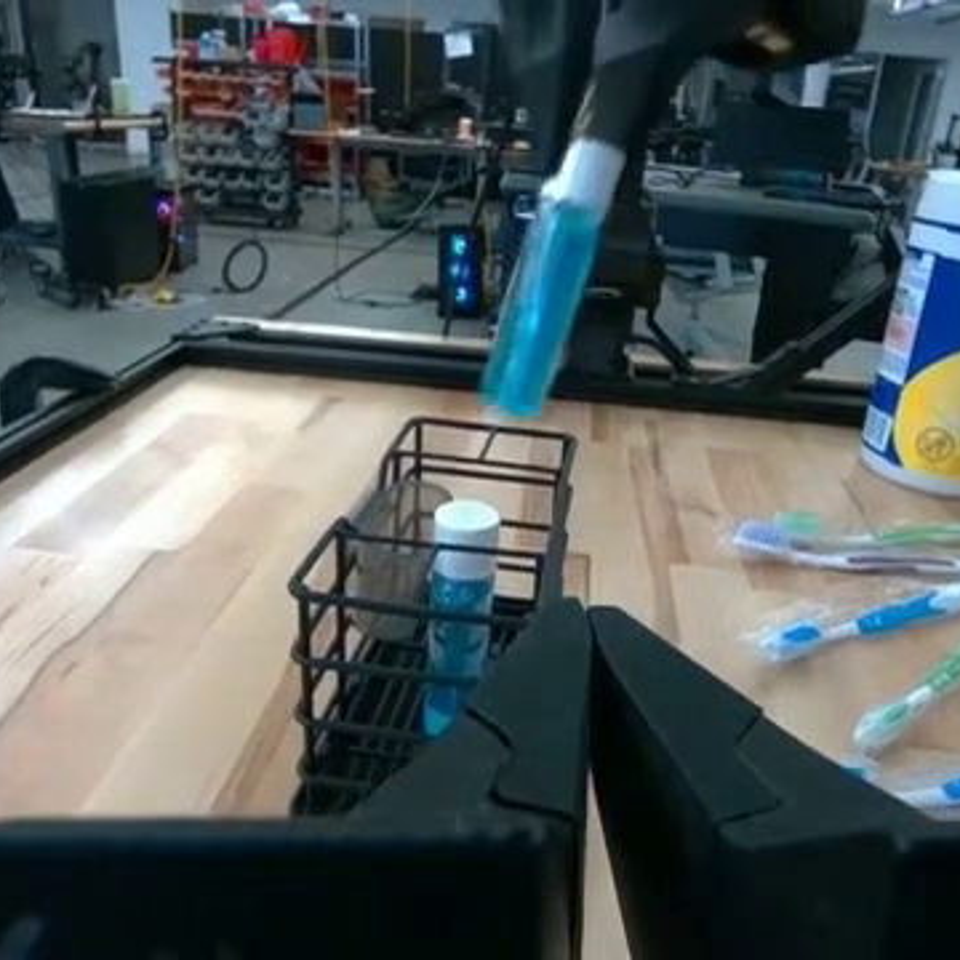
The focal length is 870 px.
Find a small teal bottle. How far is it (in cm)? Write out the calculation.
Location: (561, 249)
Opposite edges: (518, 266), (581, 288)
Size in the image = sqrt((581 - 518)^2 + (288 - 266)^2) = 67 px
Actual size: about 2.2 cm
Distance from the camera = focal length * actual size / size in the image = 870 * 2.2 / 67 = 28.6 cm
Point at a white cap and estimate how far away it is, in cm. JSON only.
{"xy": [465, 521], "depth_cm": 33.5}
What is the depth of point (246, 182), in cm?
450.1
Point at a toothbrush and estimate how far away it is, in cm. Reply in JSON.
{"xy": [886, 721], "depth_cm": 38.5}
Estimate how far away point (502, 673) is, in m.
0.08
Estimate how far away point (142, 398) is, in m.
0.69
